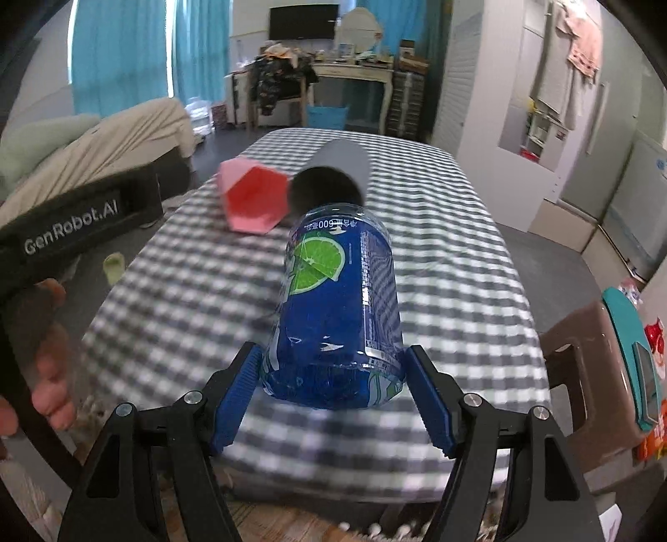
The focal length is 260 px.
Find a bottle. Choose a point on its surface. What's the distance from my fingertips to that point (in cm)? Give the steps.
Where the fingertips would meet: at (335, 351), depth ≈ 12.9 cm
Bottle: at (334, 352), depth ≈ 8.9 cm
Ahead = object depth - fingertip depth = 8.9 - 12.9 = -4.0 cm
Right of the fingertips ≈ -0.1 cm
Down from the fingertips ≈ -1.1 cm
Total distance = √(ahead² + right² + down²) = √((-4.0)² + (-0.1)² + (-1.1)²) = 4.1 cm
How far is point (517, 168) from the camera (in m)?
0.995
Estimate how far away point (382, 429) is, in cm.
12.7
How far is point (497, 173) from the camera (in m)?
1.054
